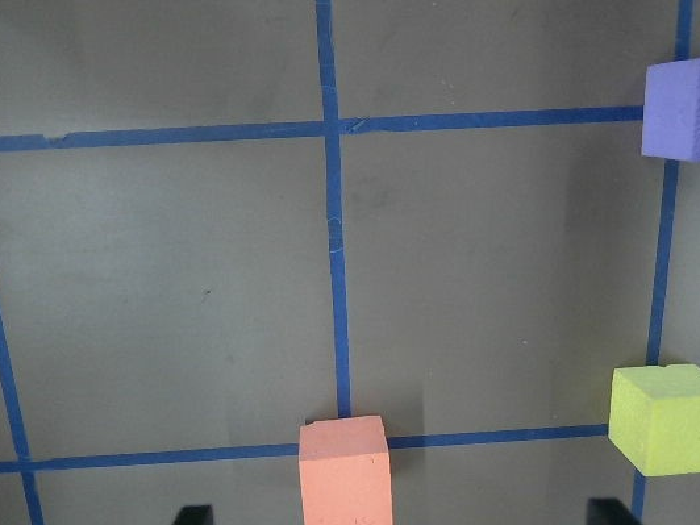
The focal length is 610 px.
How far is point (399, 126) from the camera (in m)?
0.41
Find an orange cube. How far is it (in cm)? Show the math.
Pixel: (344, 453)
Opposite edges: (300, 479), (390, 471)
Size in pixels = √((390 - 300)² + (479 - 471)²) = 90 px
Actual size ≈ 6.1 cm
Depth = focal length · actual size / size in pixels = 610 · 6.1 / 90 = 41.3 cm
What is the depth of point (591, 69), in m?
0.41
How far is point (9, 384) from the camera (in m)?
0.45
